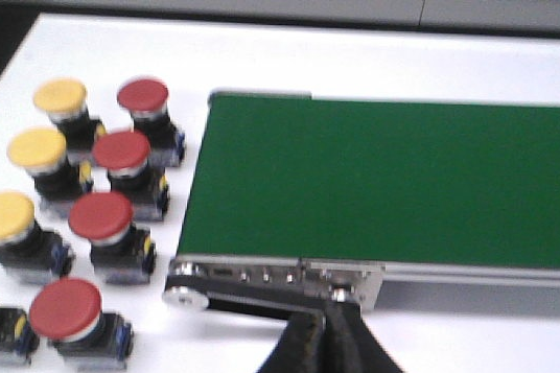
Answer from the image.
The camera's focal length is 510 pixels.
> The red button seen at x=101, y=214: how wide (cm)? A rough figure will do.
Probably around 4 cm.
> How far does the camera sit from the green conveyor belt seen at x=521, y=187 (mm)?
About 348 mm from the camera.
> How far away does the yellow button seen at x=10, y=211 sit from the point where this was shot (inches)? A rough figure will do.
Around 13 in.
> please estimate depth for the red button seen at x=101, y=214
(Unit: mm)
Somewhere near 322 mm.
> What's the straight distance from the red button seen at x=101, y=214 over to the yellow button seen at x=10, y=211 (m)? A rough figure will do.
Looks like 0.06 m.
